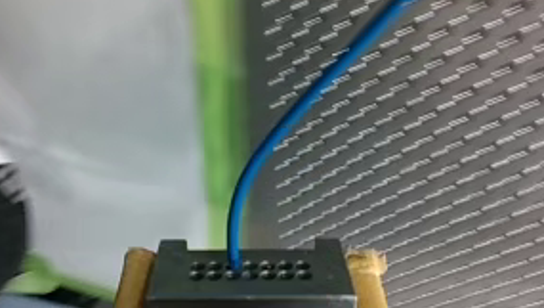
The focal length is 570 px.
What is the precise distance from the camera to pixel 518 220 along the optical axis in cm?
42.9

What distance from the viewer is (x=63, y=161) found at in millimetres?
609

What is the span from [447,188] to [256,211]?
171 millimetres

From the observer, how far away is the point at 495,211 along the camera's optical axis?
432mm

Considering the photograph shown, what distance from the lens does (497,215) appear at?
0.433m

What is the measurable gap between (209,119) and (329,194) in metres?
0.117

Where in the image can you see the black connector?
(249, 280)

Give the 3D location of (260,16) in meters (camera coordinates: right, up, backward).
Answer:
(-0.008, 0.095, -0.403)

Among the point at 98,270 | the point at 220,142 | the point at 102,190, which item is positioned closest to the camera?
the point at 220,142

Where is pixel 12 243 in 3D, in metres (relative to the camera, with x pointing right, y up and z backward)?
(-0.313, -0.108, -0.676)

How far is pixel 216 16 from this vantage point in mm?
415

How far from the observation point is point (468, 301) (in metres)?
0.495

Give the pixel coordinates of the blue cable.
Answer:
(315,94)

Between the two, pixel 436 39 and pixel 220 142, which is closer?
pixel 436 39

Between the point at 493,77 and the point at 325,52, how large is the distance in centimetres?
10.9

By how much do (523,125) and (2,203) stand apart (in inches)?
22.44

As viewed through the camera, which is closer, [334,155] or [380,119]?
[380,119]

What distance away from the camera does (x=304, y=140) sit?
1.489 feet

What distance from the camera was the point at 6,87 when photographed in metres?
0.568
